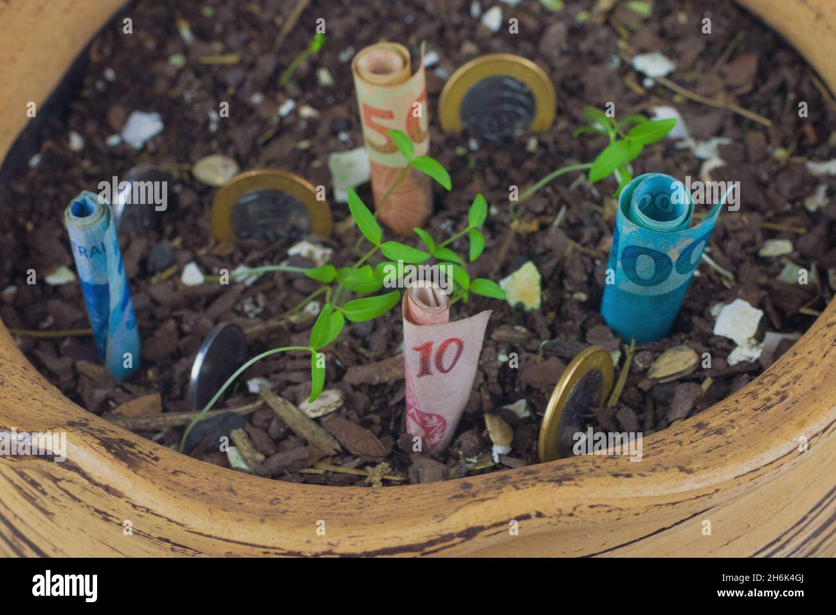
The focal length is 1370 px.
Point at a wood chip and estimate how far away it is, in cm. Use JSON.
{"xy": [172, 417], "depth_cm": 30.1}
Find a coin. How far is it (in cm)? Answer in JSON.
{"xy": [268, 208], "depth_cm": 33.1}
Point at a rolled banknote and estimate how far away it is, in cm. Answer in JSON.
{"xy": [391, 113], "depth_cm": 30.7}
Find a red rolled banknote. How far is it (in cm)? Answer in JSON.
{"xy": [438, 363], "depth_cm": 27.1}
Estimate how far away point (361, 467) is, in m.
0.29
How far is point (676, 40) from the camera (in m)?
0.38
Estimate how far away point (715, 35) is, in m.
0.38
